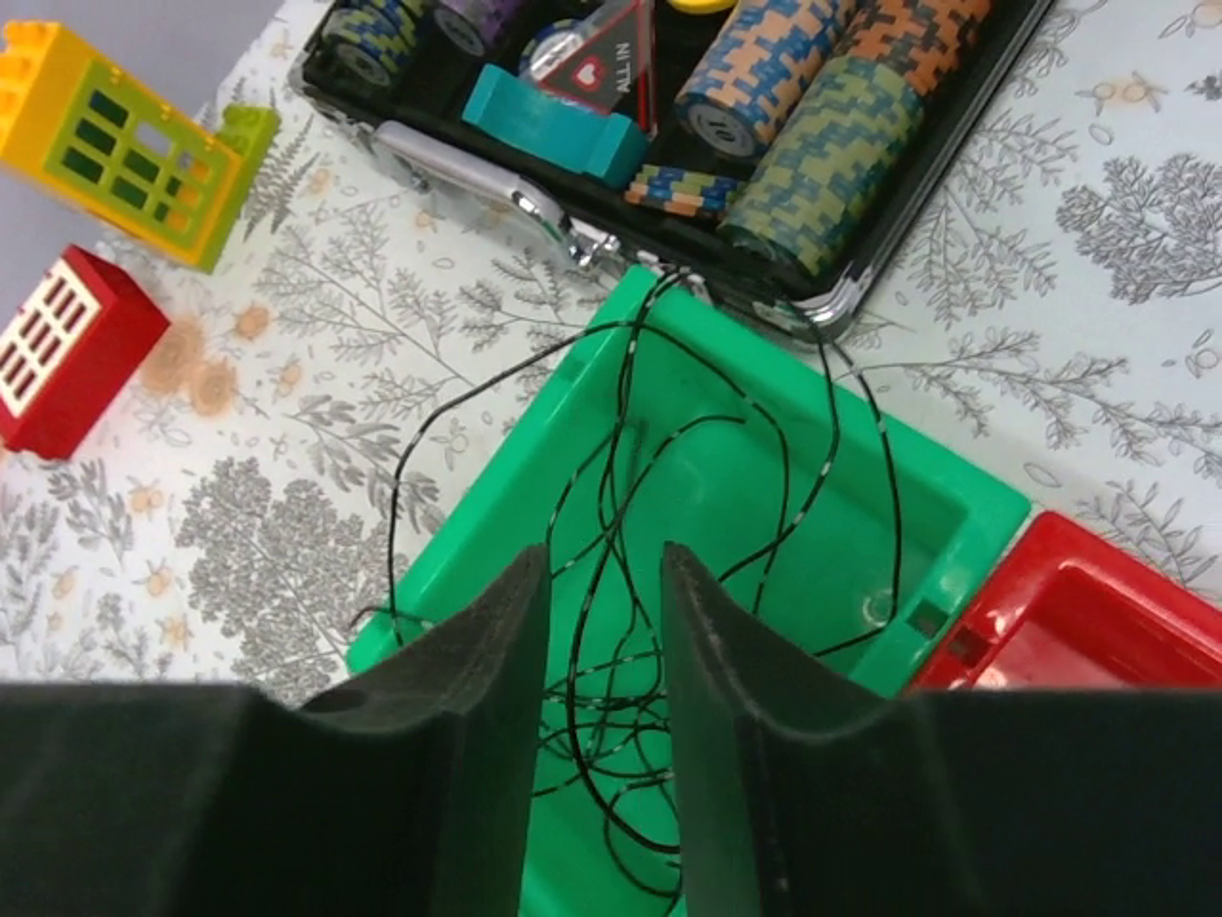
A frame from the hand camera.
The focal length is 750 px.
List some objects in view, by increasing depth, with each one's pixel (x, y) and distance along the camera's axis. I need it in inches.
- red plastic bin: [1068, 606]; 6.8 in
- poker chip: [800, 205]; 9.2 in
- poker chip: [923, 41]; 9.3 in
- poker chip: [766, 54]; 10.0 in
- poker chip: [709, 203]; 10.0 in
- black wire: [602, 734]; 10.1 in
- poker chip: [661, 176]; 10.2 in
- poker chip: [634, 193]; 10.3 in
- green plastic bin: [715, 491]; 10.4 in
- teal plastic block: [516, 113]; 12.1 in
- poker chip: [547, 46]; 12.9 in
- poker chip: [369, 44]; 13.2 in
- red toy brick: [77, 341]; 14.8 in
- green toy brick: [247, 130]; 15.9 in

